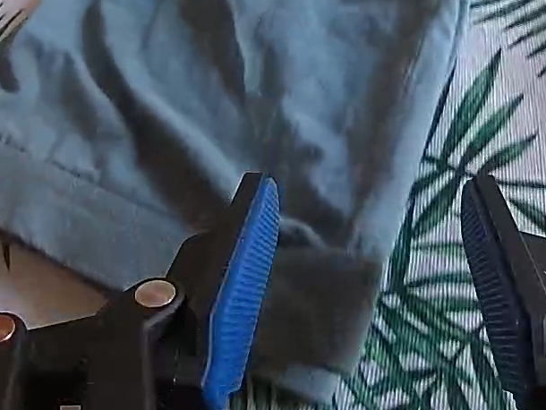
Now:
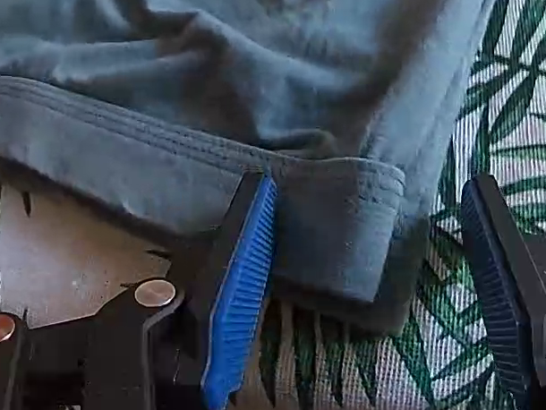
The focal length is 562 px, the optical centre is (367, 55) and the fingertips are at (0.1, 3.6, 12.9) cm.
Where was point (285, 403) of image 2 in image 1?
out of view
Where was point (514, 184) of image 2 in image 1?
[431, 277]
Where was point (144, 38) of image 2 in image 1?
[119, 118]
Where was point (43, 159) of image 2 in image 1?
[27, 227]
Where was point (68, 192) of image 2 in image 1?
[46, 257]
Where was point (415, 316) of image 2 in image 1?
[335, 386]
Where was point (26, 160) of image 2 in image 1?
[11, 226]
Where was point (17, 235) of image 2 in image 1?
out of view
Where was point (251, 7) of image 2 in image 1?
[217, 95]
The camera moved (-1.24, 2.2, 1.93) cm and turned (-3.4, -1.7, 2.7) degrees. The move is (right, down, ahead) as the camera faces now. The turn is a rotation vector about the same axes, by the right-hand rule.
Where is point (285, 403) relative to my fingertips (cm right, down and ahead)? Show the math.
In image 1: out of view, so can't triangulate
Estimated depth ≈ 11.1 cm
Right of the camera ≈ -1.9 cm
Down from the camera ≈ 8.1 cm
Offset = (right, down, depth) - fingertips = (-1.9, 8.1, 11.1) - (0.1, 3.6, 12.9) = (-2.0, 4.5, -1.8) cm
Between the fingers? no
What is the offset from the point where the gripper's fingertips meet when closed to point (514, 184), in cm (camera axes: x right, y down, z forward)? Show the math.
In image 1: (431, 277)
Lens distortion: large, but it has little effect on this depth
With the camera's turn undone = (431, 277) rotated by (3.4, 1.7, -2.7) degrees = (456, 237)
Disparity in x = 456 - 514 = -58 px
Pixels from centre = 456 - 367 = 89 px
Depth = (focal length * move right - pixels from centre * move ahead) / disparity = (562 * (-1.24) - 89 * 1.93) / (-58) = (-696.88 - 171.77) / (-58) = -868.65 / (-58) = 15.0 cm
Right of the camera ≈ 4.1 cm
Down from the camera ≈ 3.6 cm
Offset = (right, down, depth) - fingertips = (4.1, 3.6, 15.0) - (0.1, 3.6, 12.9) = (4.0, 0.0, 2.1) cm
Between the fingers? no
